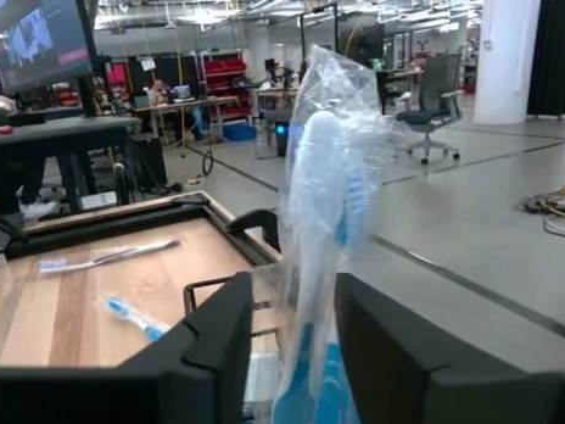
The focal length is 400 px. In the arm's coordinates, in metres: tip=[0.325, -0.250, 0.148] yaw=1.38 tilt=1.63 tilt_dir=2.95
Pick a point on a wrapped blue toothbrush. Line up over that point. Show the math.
Wrapped blue toothbrush: pixel (319, 183)
Spot straight below the gripper: (294, 287)
Gap right in the image ≈ 0.009 m
Gap up in the image ≈ 0.002 m
Image right, in the arm's axes = (cos(yaw), sin(yaw)) = (cos(1.38), sin(1.38)) = (0.190, 0.982)
Image up, in the arm's axes = (-sin(yaw), cos(yaw)) = (-0.982, 0.190)
Move = gap right × image right + gap up × image up = 0.009 × (0.190, 0.982) + 0.002 × (-0.982, 0.190) = (0.000, 0.009) m
Goal = tip + move = (0.325, -0.250) + (0.000, 0.009) = (0.325, -0.241) m
Length of the move = √(0.000² + 0.009²) = 0.009 m
Lined up already (within 0.02 m)? 0.009 < 0.02, so yes
